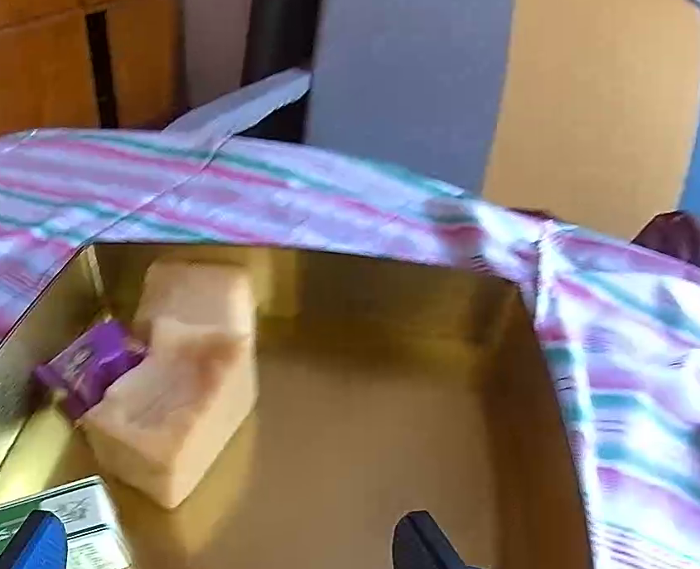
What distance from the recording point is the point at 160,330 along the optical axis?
23.6 cm

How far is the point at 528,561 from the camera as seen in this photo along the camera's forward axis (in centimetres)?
20.5

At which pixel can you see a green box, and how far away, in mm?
[90, 512], 162 mm

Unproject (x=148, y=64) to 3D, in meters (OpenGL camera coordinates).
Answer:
(-0.482, 0.596, -1.173)

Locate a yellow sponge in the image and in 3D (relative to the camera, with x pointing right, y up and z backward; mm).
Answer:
(190,401), at (-68, -50, -206)

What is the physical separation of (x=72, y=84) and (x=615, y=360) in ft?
3.71

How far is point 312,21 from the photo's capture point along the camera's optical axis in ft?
3.40

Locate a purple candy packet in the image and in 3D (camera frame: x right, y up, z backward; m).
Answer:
(93, 367), at (-0.131, -0.040, -0.236)

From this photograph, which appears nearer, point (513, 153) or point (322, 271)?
point (322, 271)

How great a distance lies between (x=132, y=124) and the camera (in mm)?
1171

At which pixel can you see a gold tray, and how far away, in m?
(530,376), 0.258 m

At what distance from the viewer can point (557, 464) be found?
0.21 metres

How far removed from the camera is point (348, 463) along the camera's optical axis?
24.4 centimetres

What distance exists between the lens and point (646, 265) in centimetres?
46.3

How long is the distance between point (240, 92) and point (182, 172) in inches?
16.06

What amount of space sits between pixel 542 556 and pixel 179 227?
0.36 metres

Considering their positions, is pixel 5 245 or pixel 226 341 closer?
pixel 226 341

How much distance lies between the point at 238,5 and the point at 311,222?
3.565ft

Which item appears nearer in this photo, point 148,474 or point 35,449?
point 148,474

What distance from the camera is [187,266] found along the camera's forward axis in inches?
11.98

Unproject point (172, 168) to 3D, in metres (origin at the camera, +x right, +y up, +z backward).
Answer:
(-0.182, 0.128, -0.511)
